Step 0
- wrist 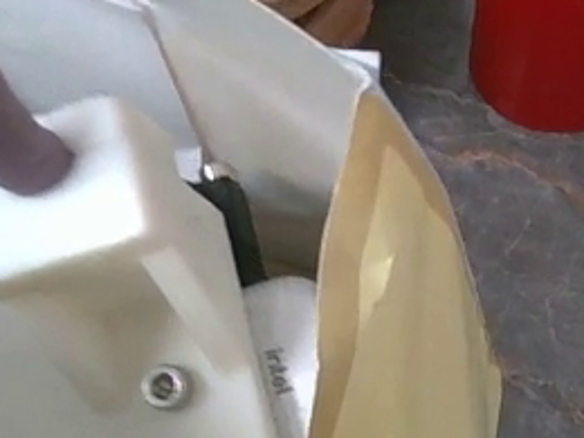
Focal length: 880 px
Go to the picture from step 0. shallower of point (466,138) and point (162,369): point (162,369)
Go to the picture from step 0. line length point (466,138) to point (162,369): 362 millimeters
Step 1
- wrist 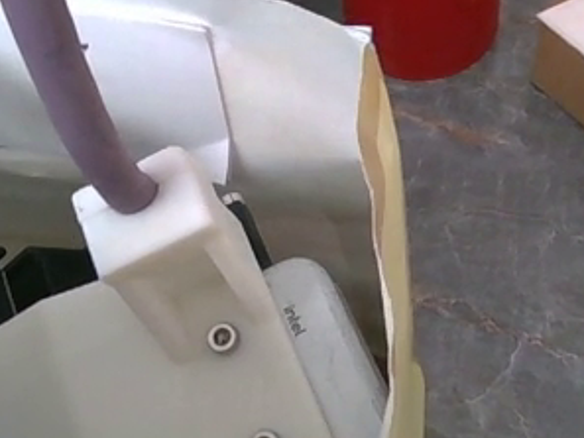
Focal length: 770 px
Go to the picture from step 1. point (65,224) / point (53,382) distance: 63 millimeters
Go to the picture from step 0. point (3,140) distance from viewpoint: 84 millimeters
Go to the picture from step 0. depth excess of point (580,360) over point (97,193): 290 millimeters
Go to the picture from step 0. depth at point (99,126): 92 millimeters
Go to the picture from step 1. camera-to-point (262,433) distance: 132 millimeters
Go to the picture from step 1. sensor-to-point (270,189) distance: 166 millimeters
